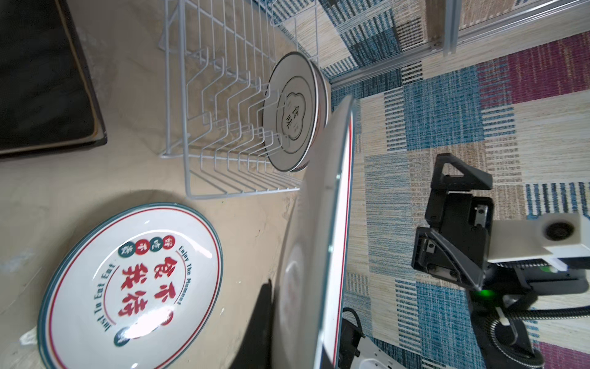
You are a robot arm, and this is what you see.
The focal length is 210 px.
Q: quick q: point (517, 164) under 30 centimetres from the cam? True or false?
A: False.
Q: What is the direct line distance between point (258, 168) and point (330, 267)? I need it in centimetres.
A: 40.6 centimetres.
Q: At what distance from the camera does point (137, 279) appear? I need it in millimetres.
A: 259 millimetres.
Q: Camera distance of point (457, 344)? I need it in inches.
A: 23.5 inches.
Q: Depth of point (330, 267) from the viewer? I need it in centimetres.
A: 6.1 centimetres.
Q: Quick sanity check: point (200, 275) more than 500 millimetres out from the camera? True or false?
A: False.
